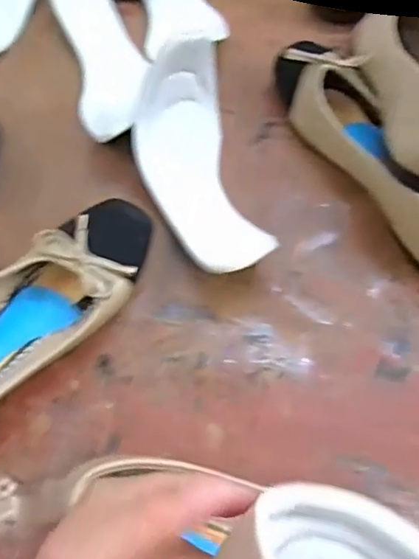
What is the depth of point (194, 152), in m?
0.39
